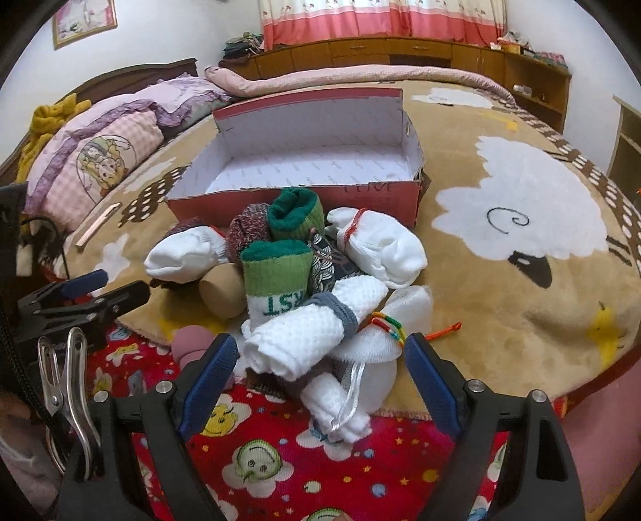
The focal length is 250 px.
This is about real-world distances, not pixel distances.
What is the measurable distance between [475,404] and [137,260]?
386 millimetres

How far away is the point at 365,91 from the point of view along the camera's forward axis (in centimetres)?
24.1

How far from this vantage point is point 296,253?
15.6cm

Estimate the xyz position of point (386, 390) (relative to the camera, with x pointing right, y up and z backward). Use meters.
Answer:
(0.040, -0.075, -0.135)

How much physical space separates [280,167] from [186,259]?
19.1cm

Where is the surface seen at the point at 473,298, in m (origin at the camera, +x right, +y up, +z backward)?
(0.116, -0.022, -0.163)

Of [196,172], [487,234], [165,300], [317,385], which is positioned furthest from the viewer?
[196,172]

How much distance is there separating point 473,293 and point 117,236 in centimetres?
52.6

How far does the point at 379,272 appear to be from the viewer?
167 millimetres

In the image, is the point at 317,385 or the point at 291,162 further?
the point at 291,162

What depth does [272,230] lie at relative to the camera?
17.5cm

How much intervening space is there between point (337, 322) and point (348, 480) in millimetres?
97

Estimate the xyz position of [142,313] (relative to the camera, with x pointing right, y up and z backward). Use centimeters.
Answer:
(-19.3, -4.7, -21.1)

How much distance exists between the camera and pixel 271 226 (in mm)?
175

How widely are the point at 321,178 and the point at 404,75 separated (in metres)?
1.039

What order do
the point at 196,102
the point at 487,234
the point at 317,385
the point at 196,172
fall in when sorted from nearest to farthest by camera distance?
1. the point at 317,385
2. the point at 487,234
3. the point at 196,172
4. the point at 196,102

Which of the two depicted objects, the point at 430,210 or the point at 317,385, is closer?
the point at 317,385

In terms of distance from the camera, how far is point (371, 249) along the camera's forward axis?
171 mm

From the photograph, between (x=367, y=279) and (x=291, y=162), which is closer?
(x=367, y=279)

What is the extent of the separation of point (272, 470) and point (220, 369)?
8.1cm

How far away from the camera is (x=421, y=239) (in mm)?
205

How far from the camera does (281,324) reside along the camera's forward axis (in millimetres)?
117

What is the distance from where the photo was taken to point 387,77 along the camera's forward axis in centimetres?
85.3
